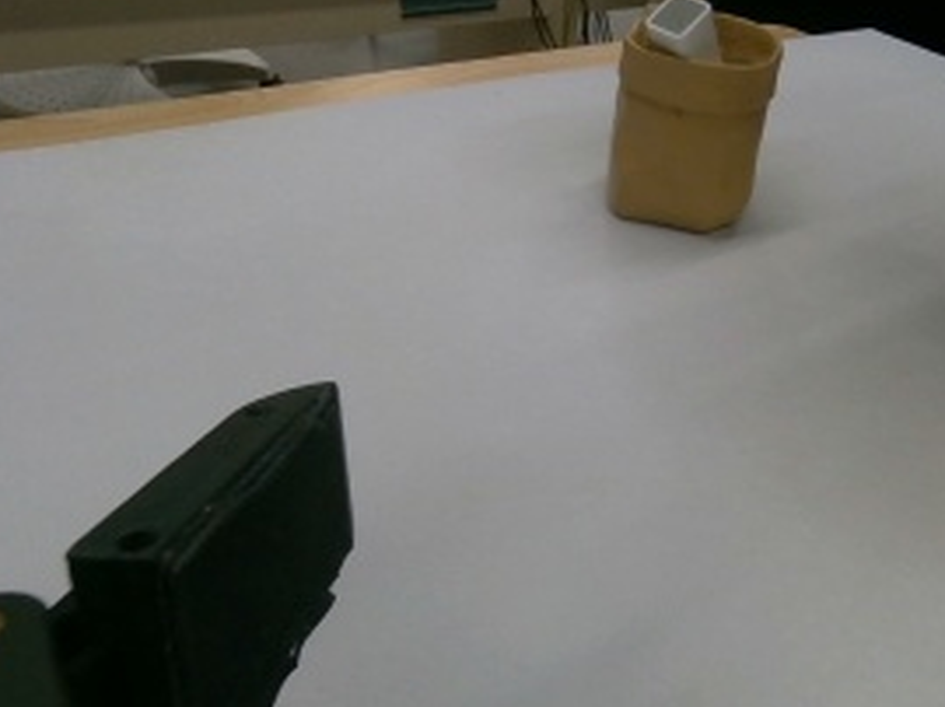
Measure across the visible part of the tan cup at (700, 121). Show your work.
Physical size ≈ 6.1 cm
Opposite edges: (616, 106), (760, 132)
Apparent size = sqrt((760 - 616)^2 + (132 - 106)^2) = 146 px
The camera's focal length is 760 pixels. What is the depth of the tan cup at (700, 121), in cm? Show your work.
Depth = focal length * physical size / apparent size = 760 * 6.1 / 146 = 31.8 cm
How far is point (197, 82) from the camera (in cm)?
175.0
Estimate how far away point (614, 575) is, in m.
0.20
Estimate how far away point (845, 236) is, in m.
0.35
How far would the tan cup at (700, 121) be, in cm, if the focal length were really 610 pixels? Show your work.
Depth = focal length * physical size / apparent size = 610 * 6.1 / 146 = 25.5 cm
